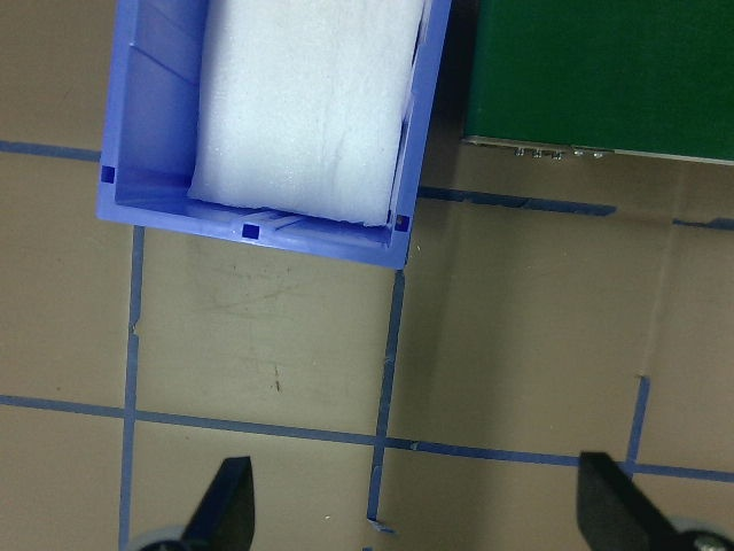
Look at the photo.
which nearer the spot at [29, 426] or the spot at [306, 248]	the spot at [306, 248]
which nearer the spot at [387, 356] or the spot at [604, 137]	the spot at [604, 137]
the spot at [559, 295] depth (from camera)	19 inches
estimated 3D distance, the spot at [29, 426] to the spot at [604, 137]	23 inches
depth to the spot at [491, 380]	20 inches
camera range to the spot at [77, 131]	18 inches
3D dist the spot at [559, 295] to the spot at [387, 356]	7 inches
